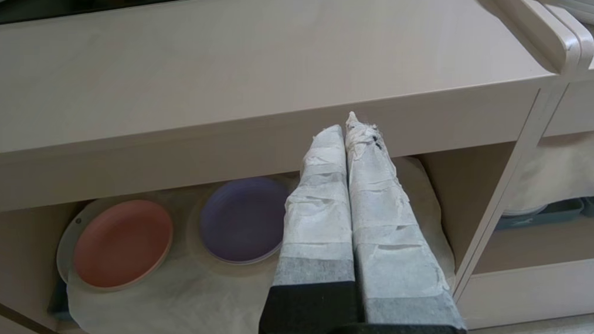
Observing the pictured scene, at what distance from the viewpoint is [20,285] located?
68.1cm

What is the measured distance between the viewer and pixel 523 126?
15.72 inches

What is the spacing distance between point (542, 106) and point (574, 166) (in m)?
0.336

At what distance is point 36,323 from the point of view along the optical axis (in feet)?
2.308

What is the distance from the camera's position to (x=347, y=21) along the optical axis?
434mm

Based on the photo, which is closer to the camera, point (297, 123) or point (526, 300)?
point (297, 123)

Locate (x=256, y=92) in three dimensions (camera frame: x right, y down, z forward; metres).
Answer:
(-0.040, -0.073, 0.369)

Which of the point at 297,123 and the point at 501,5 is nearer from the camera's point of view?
the point at 297,123

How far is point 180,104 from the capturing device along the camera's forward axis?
14.62 inches

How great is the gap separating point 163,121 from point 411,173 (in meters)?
0.531

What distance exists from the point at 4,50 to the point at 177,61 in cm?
25.1

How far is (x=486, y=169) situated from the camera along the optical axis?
50.8 cm

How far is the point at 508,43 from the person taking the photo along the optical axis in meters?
0.371

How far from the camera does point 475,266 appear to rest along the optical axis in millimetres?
706

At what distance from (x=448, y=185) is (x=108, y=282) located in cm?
64.6

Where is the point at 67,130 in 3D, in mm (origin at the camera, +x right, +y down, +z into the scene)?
(-220, -36, 369)

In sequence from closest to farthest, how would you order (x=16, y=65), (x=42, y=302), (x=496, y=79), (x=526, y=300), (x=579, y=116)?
(x=496, y=79) < (x=579, y=116) < (x=16, y=65) < (x=42, y=302) < (x=526, y=300)

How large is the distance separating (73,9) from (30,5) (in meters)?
0.084

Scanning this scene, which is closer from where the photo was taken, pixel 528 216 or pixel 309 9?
pixel 309 9

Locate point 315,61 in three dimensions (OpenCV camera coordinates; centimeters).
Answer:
(2.0, -11.1, 39.1)

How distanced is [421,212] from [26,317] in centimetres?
73.1

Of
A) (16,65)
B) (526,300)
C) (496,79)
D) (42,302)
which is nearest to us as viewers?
(496,79)

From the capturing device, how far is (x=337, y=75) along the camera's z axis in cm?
37.0
